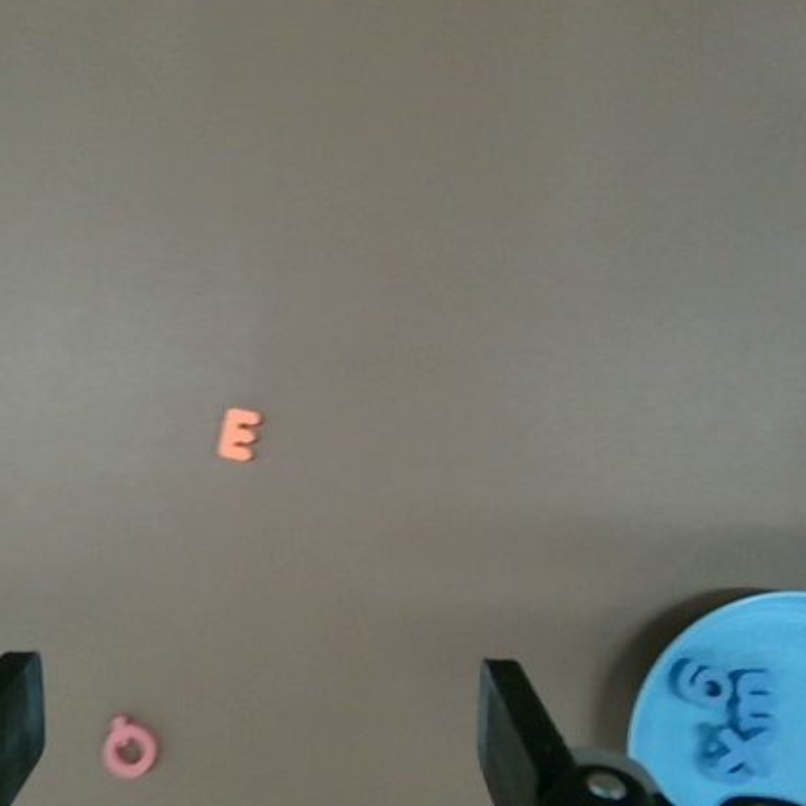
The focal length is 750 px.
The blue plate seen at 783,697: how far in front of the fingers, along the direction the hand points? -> 284 mm
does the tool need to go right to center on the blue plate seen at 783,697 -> Yes
